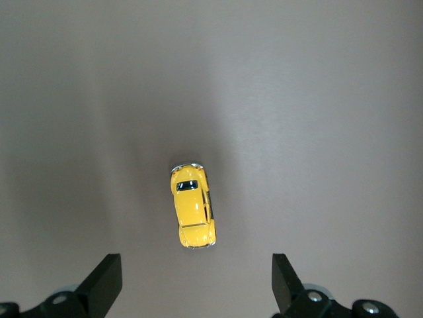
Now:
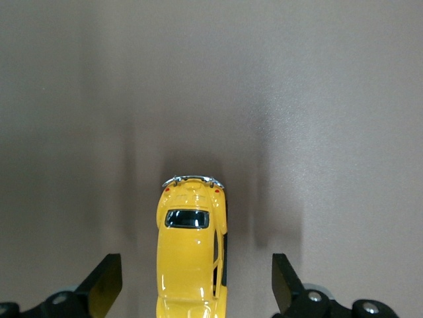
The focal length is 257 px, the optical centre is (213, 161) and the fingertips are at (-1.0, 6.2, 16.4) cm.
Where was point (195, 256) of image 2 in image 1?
[194, 203]
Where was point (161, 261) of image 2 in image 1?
[177, 208]
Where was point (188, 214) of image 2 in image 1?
[187, 183]
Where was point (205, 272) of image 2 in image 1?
[200, 210]
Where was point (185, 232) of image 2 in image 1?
[187, 193]
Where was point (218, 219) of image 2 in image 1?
[202, 184]
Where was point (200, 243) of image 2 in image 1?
[195, 196]
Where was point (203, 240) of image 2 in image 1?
[196, 195]
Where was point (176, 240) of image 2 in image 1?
[183, 197]
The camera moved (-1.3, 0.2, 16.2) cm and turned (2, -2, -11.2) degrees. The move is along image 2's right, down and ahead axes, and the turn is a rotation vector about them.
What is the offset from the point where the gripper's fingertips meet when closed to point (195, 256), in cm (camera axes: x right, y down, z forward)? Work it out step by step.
Match in image 1: (194, 203)
Lens distortion: small
Without the rotation = (194, 203) rotated by (-2, 2, 11.2) degrees = (194, 208)
Shift in y = 208 - 256 = -48 px
Pixels from centre = 208 - 161 = 47 px
Depth = (focal length * move down - pixels from centre * move ahead) / shift = (257 * 0.2 - 47 * 16.2) / (-48) = (51.4 - 761.4) / (-48) = -710 / (-48) = 14.8 cm
Right of the camera = (x - centre x) * depth / focal length = (195 - 213) * 14.8 / 257 = -1.0 cm
Down from the camera = (y - centre y) * depth / focal length = (256 - 161) * 14.8 / 257 = 5.5 cm
From the fingertips = (right, down, depth) - fingertips = (-1.0, 5.5, 14.8) - (-1.0, 6.2, 16.4) = (0.0, -0.7, -1.6) cm
Between the fingers? yes
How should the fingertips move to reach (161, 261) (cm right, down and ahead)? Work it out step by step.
Match in image 1: (177, 208)
Lens distortion: small
Without the rotation = (177, 208) rotated by (-2, 2, 11.2) degrees = (177, 210)
Shift in y = 210 - 261 = -51 px
Pixels from centre = 210 - 161 = 49 px
Depth = (focal length * move down - pixels from centre * move ahead) / shift = (257 * 0.2 - 49 * 16.2) / (-51) = (51.4 - 793.8) / (-51) = -742.4 / (-51) = 14.6 cm
Right of the camera = (x - centre x) * depth / focal length = (161 - 213) * 14.6 / 257 = -3.0 cm
Down from the camera = (y - centre y) * depth / focal length = (261 - 161) * 14.6 / 257 = 5.7 cm
From the fingertips = (right, down, depth) - fingertips = (-3.0, 5.7, 14.6) - (-1.0, 6.2, 16.4) = (-2.0, -0.5, -1.8) cm
Between the fingers? yes
